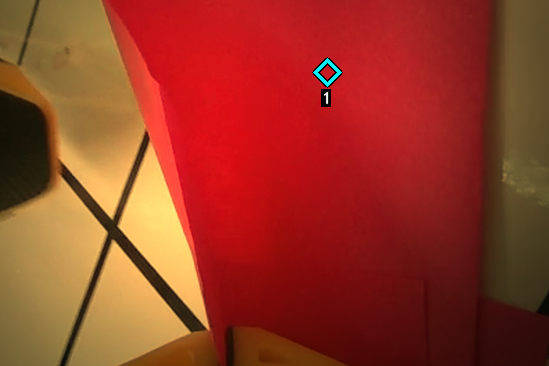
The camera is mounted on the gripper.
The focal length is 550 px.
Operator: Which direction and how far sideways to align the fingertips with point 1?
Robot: Right: 1.8 cm.
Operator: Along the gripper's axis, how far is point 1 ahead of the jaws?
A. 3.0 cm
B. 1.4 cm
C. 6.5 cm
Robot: A
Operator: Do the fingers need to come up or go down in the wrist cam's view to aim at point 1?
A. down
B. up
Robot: B
